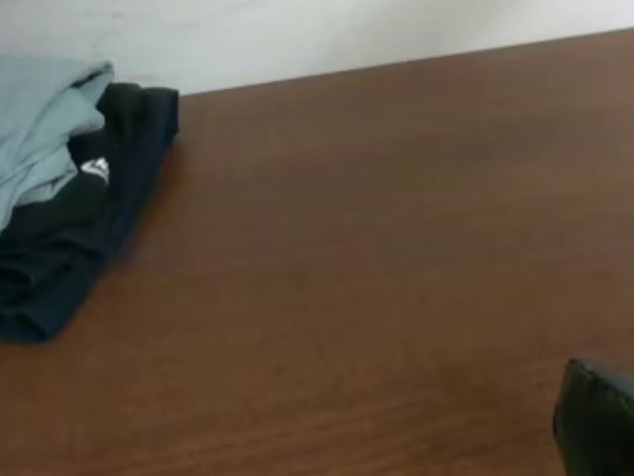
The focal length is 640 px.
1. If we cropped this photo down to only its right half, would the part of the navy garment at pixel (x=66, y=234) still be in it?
no
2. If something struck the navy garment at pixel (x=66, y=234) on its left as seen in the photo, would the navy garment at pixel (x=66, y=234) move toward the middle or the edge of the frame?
the middle
